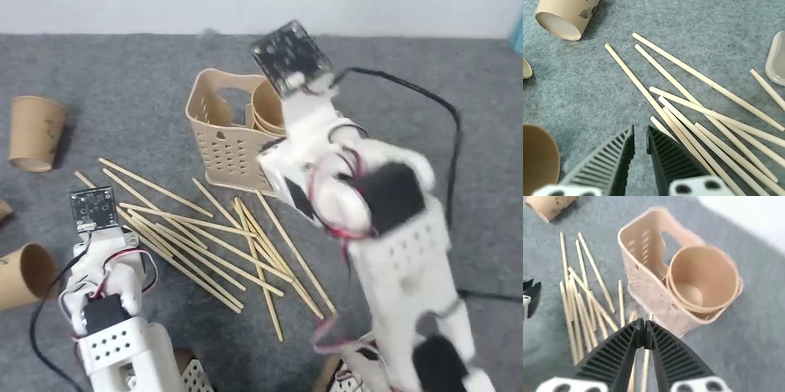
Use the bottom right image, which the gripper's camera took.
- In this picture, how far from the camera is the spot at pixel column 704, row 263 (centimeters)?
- 23.1 centimeters
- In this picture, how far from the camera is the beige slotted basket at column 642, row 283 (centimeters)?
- 25.4 centimeters
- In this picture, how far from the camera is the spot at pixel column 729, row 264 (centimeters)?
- 20.5 centimeters
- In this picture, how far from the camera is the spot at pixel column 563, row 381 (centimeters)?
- 7.2 centimeters
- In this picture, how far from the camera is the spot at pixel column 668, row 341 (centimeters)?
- 10.7 centimeters
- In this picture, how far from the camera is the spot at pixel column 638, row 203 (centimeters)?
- 42.9 centimeters
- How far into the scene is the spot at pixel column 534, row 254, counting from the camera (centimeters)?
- 36.7 centimeters
